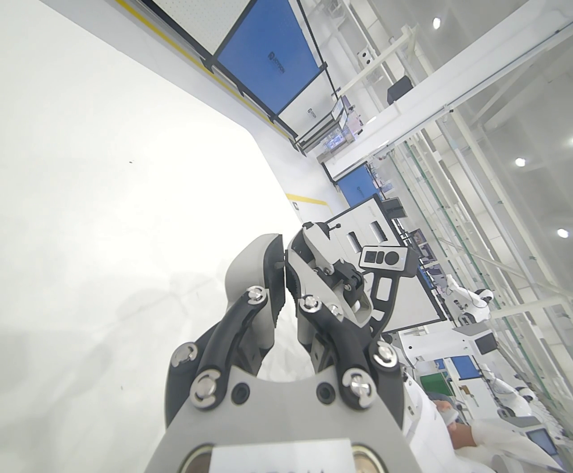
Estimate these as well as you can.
**Please tell me the depth of pixel (193, 304) as seen from the camera.**
229 mm

**Between pixel (451, 46) and pixel (154, 444), what's closest to the camera?**
pixel (154, 444)

**how far is it pixel (360, 219) to pixel (451, 46)**
3554 mm

**How far does pixel (193, 304) sit from pixel (434, 81)?**
3580 mm

**Depth reading at pixel (434, 81)?**
2423 mm

